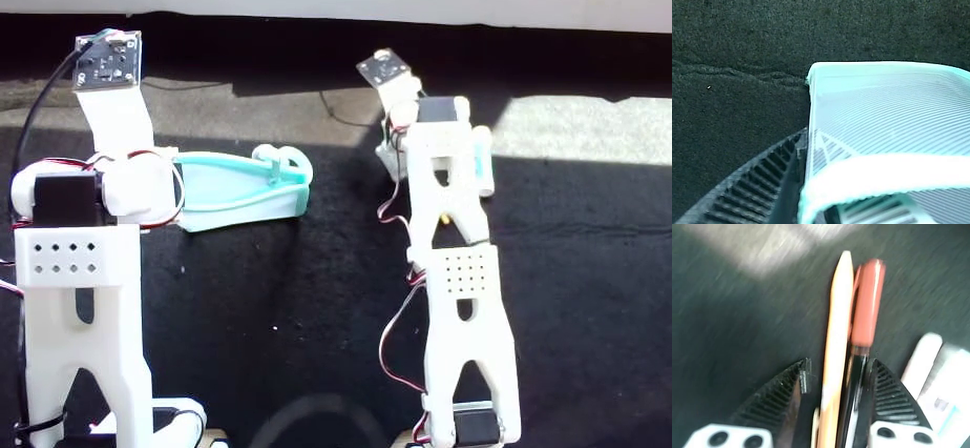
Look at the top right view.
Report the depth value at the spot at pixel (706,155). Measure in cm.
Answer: Approximately 27.1 centimeters
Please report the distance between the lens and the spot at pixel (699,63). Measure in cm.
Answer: Approximately 27.0 centimeters
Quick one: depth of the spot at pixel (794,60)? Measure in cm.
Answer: Approximately 26.5 centimeters
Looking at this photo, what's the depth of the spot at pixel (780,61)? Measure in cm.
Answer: Approximately 26.5 centimeters
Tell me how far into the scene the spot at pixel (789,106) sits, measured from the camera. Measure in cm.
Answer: Approximately 26.6 centimeters
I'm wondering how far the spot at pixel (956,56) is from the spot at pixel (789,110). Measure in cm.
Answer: Approximately 14.1 centimeters
